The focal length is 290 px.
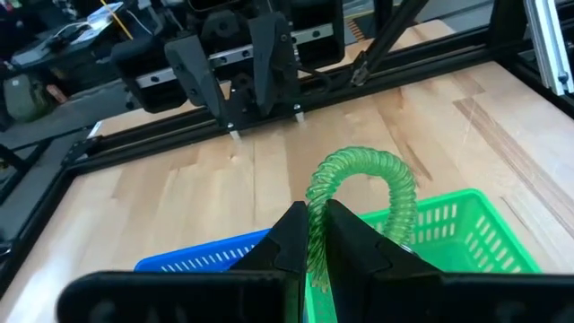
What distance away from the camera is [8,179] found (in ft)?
7.281

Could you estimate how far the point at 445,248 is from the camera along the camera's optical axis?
0.842 ft

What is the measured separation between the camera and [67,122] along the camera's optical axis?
2720 mm

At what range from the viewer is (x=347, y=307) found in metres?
0.076

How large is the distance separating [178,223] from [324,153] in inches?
8.14

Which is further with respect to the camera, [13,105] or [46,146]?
[13,105]

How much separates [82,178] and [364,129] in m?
0.476

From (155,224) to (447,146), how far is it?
14.75 inches

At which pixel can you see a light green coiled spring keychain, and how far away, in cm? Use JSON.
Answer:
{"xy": [362, 194], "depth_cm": 32.4}

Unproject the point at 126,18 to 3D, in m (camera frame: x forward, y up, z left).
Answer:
(1.755, 0.892, 0.993)

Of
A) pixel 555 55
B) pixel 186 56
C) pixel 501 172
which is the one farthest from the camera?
pixel 555 55

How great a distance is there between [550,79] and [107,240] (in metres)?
0.594

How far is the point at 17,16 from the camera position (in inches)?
103.71

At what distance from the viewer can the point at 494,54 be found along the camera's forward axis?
414 mm

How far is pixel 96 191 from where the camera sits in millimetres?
460

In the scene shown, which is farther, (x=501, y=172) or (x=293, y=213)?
(x=501, y=172)

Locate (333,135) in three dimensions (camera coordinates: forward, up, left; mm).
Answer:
(404, 41, -61)

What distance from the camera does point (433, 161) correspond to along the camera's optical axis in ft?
1.080
